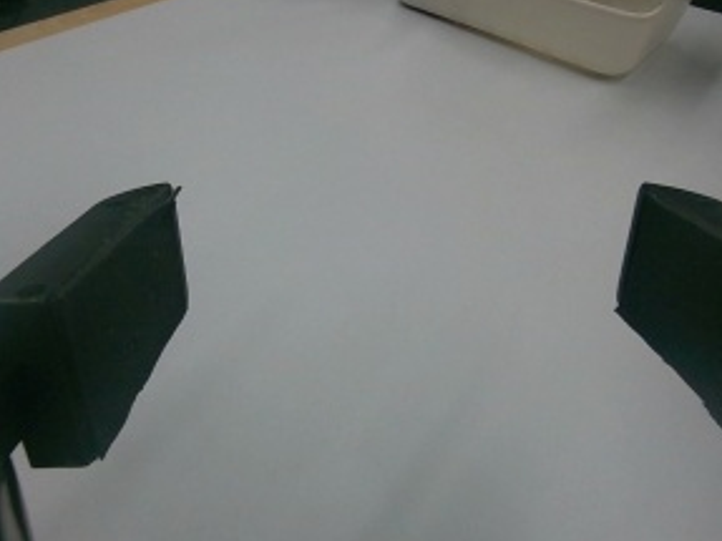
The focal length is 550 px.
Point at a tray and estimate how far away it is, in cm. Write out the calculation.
Position in the image: (539, 21)
Edge pixels: (411, 7), (685, 7)
Span in pixels = 685 - 411 = 274 px
True span ≈ 21.4 cm
Distance from the camera = focal length * true span / span in pixels = 550 * 21.4 / 274 = 43.0 cm
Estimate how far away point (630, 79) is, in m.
0.413
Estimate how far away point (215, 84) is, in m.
0.362
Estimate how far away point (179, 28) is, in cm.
41.8
